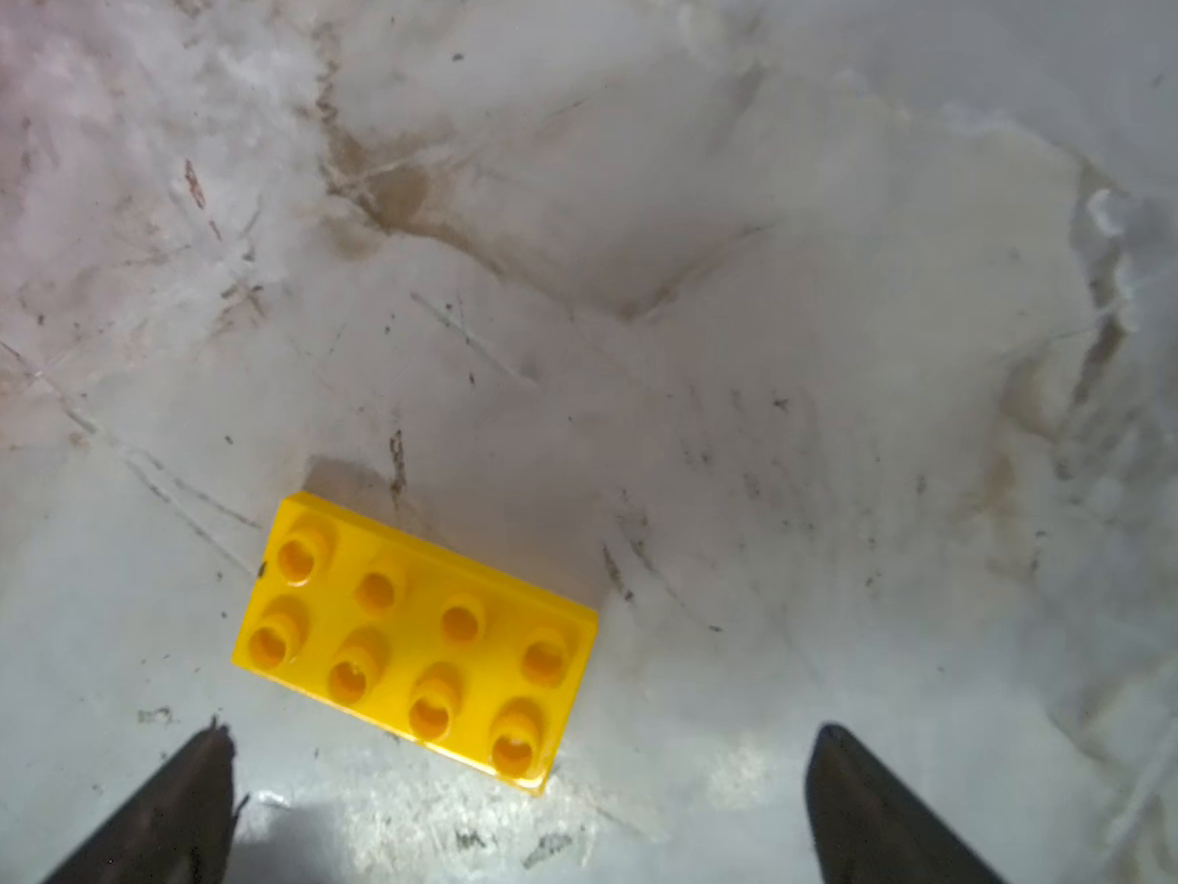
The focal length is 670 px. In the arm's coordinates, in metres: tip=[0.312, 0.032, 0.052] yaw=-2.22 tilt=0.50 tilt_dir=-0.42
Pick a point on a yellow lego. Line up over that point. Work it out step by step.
Yellow lego: pixel (406, 634)
Where the gripper would land: (533, 685)
Gap right in the image ≈ -0.024 m
Gap up in the image ≈ 0.007 m
Image right, in the arm's axes = (cos(yaw), sin(yaw)) = (cos(-2.22), sin(-2.22)) = (-0.605, -0.797)
Image up, in the arm's axes = (-sin(yaw), cos(yaw)) = (0.797, -0.605)
Move = gap right · image right + gap up · image up = -0.024 · (-0.605, -0.797) + 0.007 · (0.797, -0.605) = (0.020, 0.015) m
New position = tip + move = (0.312, 0.032) + (0.020, 0.015) = (0.332, 0.047) m
Length of the move = √(0.020² + 0.015²) = 0.025 m
Lined up before moving (within 0.02 m)? 0.025 ≥ 0.02, so no
